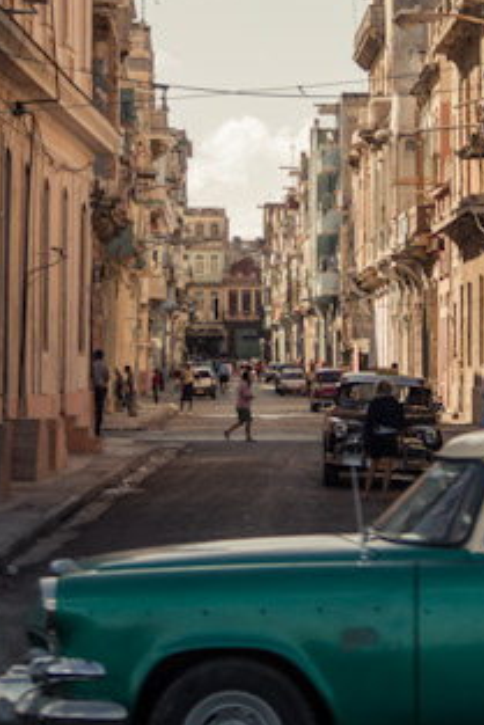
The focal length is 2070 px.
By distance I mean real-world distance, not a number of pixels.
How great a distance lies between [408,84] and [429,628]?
214 ft

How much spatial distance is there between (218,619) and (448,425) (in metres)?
41.6

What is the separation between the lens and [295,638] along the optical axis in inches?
317

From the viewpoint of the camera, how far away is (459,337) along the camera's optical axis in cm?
5543

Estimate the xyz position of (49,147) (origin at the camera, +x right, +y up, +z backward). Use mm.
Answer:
(-3255, 3642, -34844)

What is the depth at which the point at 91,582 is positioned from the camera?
8.24 m

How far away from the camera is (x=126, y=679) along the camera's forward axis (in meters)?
8.09

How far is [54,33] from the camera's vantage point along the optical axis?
3467cm

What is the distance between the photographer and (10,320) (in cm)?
3144

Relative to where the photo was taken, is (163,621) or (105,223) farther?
(105,223)

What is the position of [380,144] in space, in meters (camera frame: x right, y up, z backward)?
(5.18, 8.11, -76.71)

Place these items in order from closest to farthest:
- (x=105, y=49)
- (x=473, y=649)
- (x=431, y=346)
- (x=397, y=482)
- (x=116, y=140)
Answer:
(x=473, y=649) < (x=397, y=482) < (x=116, y=140) < (x=105, y=49) < (x=431, y=346)

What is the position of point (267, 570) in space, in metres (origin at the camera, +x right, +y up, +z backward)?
(0.10, -0.82, -8.20)

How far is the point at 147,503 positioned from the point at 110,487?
12.6 feet

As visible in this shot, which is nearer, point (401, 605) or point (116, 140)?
point (401, 605)

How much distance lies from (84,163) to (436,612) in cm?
3255

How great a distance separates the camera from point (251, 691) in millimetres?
8059

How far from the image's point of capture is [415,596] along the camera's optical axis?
26.6 feet

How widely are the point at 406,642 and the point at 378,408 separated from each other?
20078 mm

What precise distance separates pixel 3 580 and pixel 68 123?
57.2ft

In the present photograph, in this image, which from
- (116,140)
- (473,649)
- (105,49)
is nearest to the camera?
(473,649)

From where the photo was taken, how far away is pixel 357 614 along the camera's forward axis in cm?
807

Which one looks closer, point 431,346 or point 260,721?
point 260,721
